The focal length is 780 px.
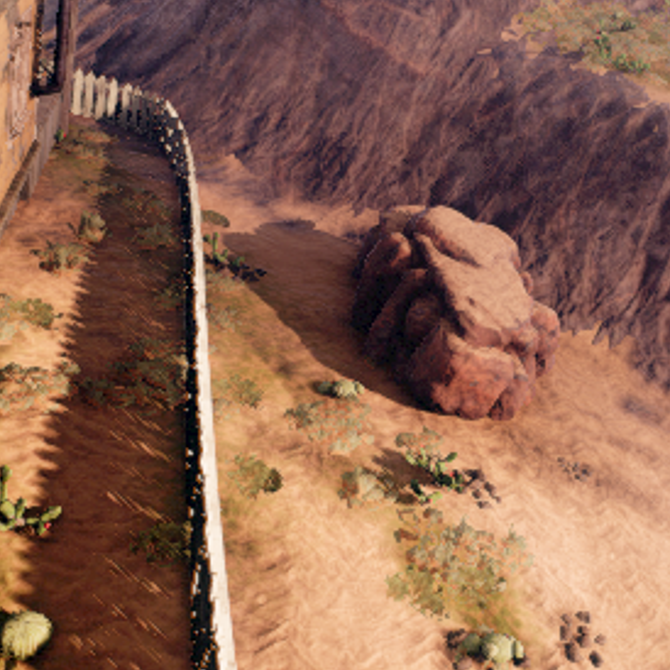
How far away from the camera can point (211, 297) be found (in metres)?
13.1

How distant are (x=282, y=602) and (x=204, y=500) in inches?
51.8

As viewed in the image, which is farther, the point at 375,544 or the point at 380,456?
the point at 380,456

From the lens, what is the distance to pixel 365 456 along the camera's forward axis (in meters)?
10.1

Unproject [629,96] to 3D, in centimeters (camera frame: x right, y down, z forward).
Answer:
(644, -521, 1631)

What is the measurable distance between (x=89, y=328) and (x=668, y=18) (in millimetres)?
18524

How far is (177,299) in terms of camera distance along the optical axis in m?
12.6

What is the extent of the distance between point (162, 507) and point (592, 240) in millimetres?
10550

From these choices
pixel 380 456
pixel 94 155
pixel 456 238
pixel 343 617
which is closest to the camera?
pixel 343 617

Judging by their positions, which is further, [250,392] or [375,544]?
[250,392]

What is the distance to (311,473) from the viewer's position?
9566 millimetres

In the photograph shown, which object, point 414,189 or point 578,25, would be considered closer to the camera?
point 414,189

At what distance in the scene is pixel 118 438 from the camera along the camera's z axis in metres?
9.50

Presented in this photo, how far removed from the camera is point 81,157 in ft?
56.2

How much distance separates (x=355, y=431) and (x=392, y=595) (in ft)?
8.80

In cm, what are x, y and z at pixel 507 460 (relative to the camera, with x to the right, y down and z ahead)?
(246, 179, 1074)

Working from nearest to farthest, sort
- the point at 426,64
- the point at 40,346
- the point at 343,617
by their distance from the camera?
1. the point at 343,617
2. the point at 40,346
3. the point at 426,64

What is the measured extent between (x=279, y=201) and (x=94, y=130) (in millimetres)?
4299

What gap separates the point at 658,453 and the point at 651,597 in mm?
3648

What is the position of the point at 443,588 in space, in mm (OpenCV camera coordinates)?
(1192, 2720, 8224)

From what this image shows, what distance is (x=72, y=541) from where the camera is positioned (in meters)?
8.00

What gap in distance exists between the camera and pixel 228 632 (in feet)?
20.5

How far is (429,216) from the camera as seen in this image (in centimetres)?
1307
